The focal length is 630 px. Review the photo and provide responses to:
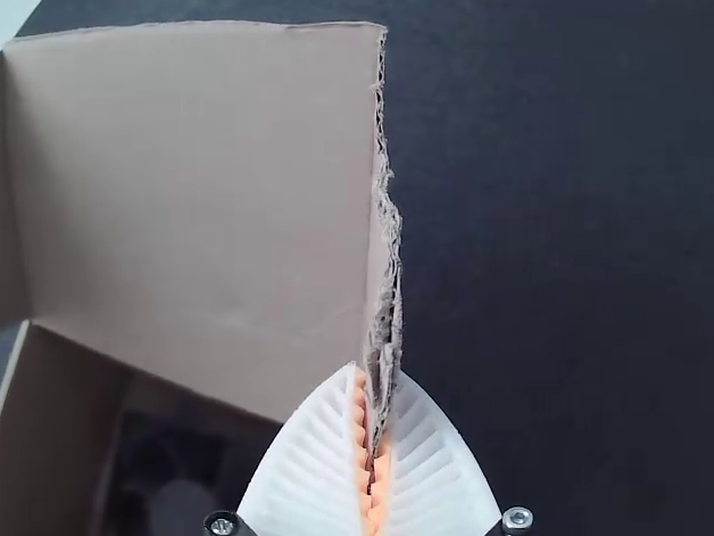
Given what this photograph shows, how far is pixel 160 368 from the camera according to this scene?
0.216 metres

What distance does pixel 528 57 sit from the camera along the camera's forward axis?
0.344m

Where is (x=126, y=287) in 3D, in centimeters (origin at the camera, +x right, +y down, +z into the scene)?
(-8.1, 0.7, 20.9)

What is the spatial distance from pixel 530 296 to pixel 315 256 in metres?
0.149

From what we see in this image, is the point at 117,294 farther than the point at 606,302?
No

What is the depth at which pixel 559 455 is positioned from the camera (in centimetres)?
25.6

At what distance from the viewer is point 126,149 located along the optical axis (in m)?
0.187

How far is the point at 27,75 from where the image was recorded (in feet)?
0.634

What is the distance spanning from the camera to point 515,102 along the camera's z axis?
1.093ft

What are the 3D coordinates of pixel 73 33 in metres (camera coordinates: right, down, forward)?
(-0.099, -0.082, 0.181)

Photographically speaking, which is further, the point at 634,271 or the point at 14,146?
the point at 634,271

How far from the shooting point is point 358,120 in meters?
0.154

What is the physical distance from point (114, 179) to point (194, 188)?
35 mm

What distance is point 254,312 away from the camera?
19.0 cm

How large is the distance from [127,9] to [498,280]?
40.3 centimetres

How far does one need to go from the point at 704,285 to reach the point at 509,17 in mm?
207

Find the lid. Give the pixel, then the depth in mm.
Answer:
[209, 187], 179 mm

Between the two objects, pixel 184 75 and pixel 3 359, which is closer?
pixel 184 75
